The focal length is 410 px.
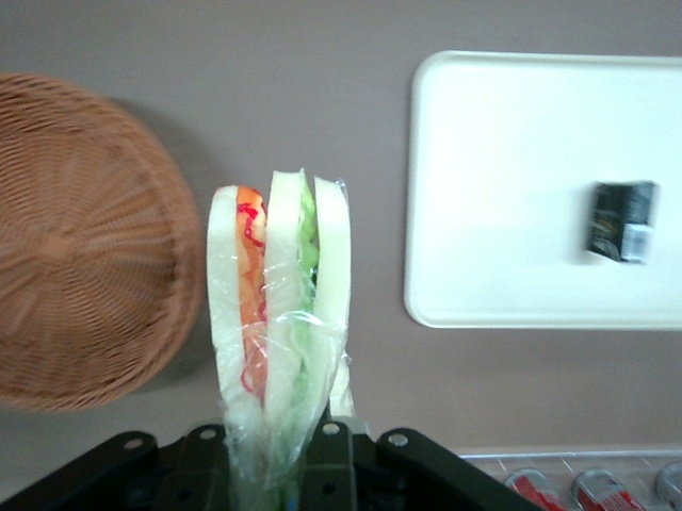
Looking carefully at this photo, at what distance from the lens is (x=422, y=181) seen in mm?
406

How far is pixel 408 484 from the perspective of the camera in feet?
0.343

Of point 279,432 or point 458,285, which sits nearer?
point 279,432

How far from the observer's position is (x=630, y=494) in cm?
44.2

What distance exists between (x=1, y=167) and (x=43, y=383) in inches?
8.07

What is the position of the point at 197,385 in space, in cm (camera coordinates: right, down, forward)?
(-15.5, 13.3, 43.7)

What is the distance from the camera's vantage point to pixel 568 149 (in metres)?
0.405

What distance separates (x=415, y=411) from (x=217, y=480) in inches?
15.71

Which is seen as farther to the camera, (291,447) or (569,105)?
(569,105)

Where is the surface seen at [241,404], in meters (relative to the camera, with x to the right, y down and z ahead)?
(-0.030, 0.042, 0.121)

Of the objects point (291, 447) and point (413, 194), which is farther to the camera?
point (413, 194)

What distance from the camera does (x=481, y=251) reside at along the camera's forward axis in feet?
1.380

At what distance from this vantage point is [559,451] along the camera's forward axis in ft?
1.532

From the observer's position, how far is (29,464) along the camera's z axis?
447mm

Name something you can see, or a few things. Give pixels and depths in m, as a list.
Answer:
- sandwich (279, 320): 0.132 m
- basket (97, 245): 0.392 m
- tray (501, 203): 0.412 m

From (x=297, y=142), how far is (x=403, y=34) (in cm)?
14.0

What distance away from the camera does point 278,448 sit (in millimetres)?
112

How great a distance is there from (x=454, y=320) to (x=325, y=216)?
12.61 inches
